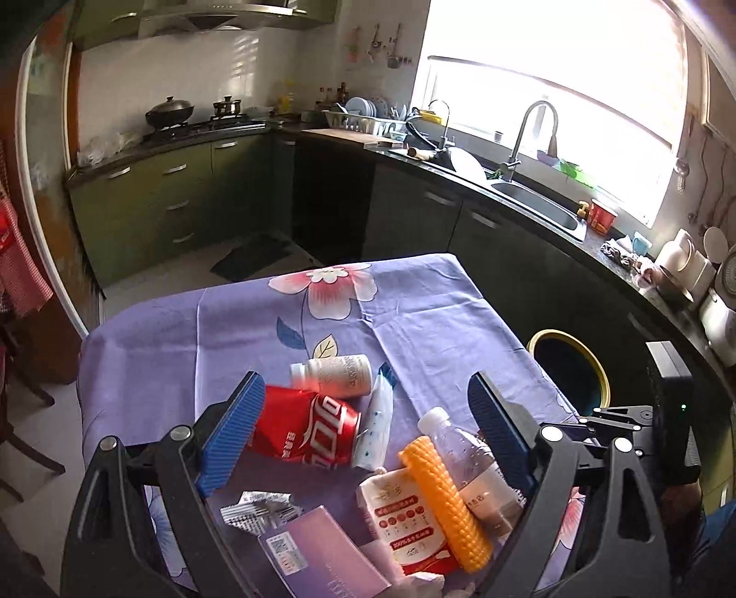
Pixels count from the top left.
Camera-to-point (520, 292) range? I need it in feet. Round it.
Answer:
3
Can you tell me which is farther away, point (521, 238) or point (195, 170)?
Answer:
point (195, 170)
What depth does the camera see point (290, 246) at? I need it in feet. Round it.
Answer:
6
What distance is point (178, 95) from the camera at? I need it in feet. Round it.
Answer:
4
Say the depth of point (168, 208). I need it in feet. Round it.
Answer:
4
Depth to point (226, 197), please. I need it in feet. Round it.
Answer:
5
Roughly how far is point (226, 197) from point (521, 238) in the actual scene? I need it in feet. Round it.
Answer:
5
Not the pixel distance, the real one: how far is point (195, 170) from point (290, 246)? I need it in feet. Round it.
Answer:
3
